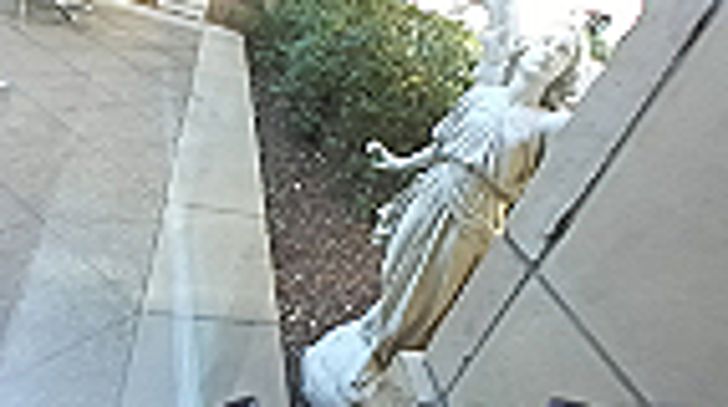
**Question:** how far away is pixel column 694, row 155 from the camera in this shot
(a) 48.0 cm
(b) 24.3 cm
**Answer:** a

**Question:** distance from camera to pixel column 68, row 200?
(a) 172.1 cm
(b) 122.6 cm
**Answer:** a

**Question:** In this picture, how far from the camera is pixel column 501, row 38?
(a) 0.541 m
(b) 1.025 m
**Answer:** b

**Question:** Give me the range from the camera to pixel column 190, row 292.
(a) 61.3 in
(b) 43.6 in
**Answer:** a

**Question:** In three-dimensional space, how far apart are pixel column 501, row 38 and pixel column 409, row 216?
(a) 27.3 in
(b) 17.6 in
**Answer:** b

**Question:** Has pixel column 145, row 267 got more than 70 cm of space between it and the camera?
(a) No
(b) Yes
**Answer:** b

